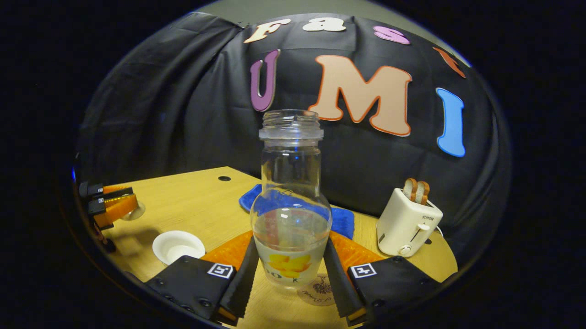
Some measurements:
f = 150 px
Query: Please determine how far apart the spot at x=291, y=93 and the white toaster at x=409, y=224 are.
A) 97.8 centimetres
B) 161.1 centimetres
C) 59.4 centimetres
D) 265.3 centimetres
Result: C
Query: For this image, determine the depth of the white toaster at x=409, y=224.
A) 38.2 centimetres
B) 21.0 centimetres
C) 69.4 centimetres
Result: B
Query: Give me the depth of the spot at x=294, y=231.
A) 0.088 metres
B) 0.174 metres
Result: A
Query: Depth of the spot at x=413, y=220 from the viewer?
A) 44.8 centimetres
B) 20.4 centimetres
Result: B
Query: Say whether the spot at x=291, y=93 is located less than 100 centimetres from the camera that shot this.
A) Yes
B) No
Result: A
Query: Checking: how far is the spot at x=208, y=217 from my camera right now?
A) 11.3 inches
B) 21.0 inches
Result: A
